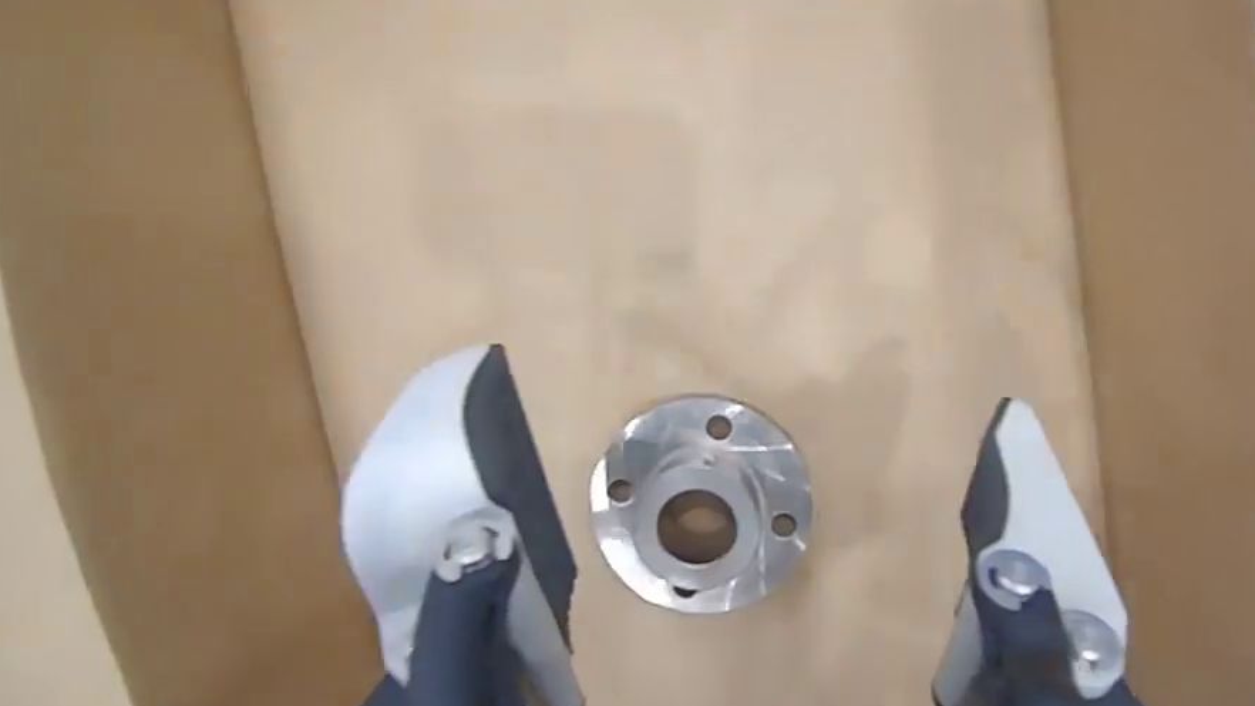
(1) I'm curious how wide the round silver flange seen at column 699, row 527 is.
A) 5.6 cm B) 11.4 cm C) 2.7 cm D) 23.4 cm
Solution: A) 5.6 cm
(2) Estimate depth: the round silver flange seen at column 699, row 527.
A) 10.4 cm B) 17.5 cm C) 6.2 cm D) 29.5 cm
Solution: B) 17.5 cm
